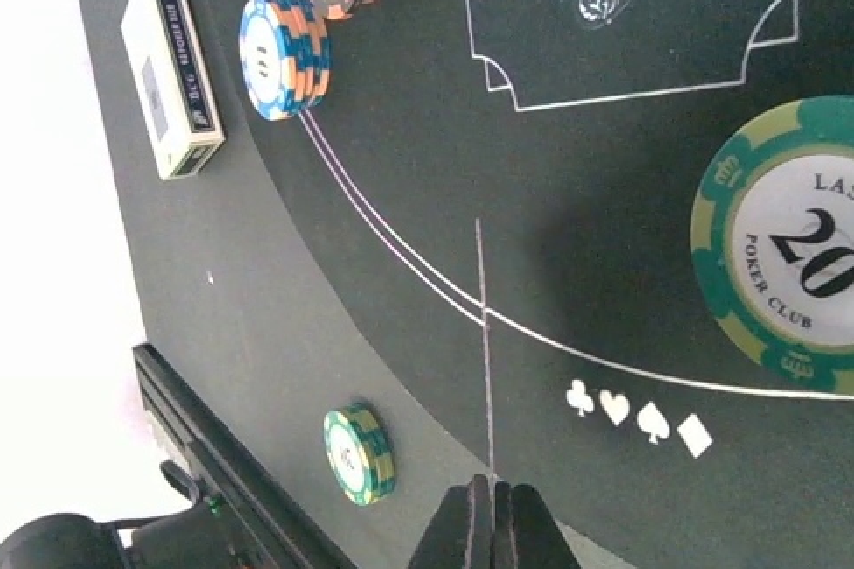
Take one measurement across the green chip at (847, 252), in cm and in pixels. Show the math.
Real size ≈ 3.8 cm
Edges: (847, 97), (847, 393)
Size in the image = 393 - 97 = 296 px
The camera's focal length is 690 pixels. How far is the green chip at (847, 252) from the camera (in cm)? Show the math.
Depth = focal length · real size / size in the image = 690 · 3.8 / 296 = 8.9 cm
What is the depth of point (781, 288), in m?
0.095
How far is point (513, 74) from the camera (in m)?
0.158
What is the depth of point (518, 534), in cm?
7.2
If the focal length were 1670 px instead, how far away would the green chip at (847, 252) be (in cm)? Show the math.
Depth = focal length · real size / size in the image = 1670 · 3.8 / 296 = 21.4 cm
